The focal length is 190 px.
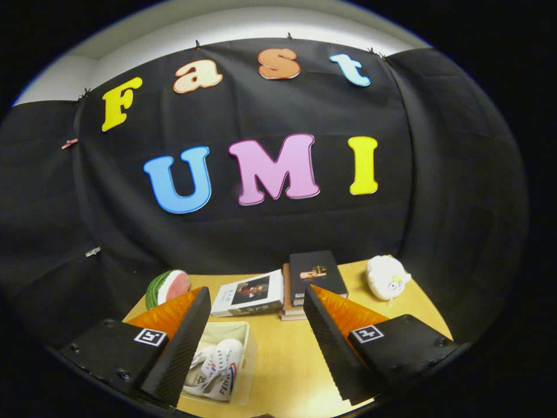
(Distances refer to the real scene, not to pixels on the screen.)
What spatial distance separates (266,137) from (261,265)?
69.1cm

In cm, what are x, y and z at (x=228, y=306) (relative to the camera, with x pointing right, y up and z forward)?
(-15.3, -36.2, 52.3)

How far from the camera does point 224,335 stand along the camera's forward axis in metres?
0.35

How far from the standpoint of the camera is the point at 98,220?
0.69 meters

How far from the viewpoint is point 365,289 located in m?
0.61

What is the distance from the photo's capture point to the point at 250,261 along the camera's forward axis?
0.91 m

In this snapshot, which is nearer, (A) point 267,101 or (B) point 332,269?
(B) point 332,269

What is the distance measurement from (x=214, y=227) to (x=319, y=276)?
53.4 centimetres

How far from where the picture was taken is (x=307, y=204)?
33.39 inches

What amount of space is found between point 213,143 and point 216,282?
2.315ft

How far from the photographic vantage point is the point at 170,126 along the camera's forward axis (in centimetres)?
67.6

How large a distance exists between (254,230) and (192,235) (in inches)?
12.13

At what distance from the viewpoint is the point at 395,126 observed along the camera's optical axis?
75.8 centimetres

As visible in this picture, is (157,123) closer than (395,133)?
Yes

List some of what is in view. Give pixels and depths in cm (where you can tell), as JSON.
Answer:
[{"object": "tabletop", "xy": [288, 348], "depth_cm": 39.8}, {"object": "open box", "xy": [248, 337]}]

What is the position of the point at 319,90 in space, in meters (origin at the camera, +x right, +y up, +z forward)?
(0.205, 0.611, 0.690)

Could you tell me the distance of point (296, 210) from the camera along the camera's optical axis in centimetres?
85.2
